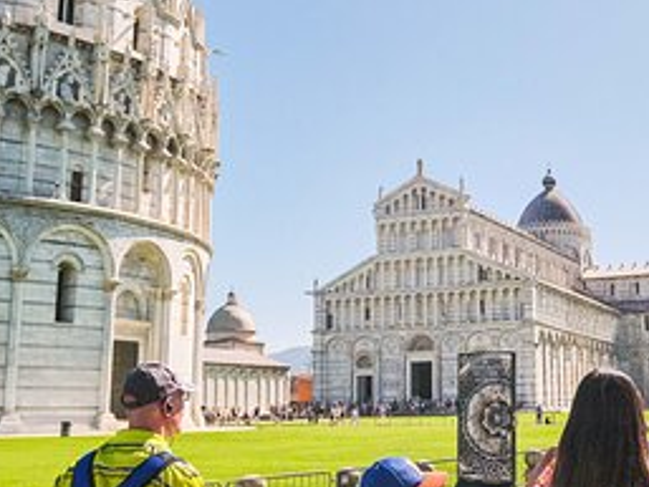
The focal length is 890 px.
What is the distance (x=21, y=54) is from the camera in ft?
116

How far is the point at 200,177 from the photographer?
4166 centimetres

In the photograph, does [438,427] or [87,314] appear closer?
[87,314]

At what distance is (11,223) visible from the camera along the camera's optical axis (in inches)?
1354

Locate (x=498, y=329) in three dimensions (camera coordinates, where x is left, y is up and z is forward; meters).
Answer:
(-14.49, -7.12, 72.17)

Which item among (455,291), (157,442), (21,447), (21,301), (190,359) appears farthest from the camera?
(455,291)

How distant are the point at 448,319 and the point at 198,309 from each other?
37.8 m

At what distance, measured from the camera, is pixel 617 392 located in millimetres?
3258

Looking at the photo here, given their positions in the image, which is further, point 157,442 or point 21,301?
point 21,301

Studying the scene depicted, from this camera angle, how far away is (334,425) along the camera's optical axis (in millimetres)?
50121

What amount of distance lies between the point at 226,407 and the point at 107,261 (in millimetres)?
31504

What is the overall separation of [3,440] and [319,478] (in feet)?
56.8

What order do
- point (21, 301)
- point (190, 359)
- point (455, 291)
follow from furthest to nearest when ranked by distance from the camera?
1. point (455, 291)
2. point (190, 359)
3. point (21, 301)

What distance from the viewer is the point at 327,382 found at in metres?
80.6

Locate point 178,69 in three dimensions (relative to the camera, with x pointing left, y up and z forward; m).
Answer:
(6.13, 7.66, 41.14)

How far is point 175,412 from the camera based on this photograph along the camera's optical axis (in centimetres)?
422

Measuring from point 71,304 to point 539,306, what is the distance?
46.4 metres

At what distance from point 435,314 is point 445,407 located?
33.2 feet

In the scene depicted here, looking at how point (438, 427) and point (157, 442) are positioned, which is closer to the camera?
point (157, 442)

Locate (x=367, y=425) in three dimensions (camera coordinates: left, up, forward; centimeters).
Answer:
(-264, -1026, 5072)

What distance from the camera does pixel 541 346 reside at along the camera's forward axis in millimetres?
73021

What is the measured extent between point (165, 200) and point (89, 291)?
17.2 ft

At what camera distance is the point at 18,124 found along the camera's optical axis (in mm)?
35049
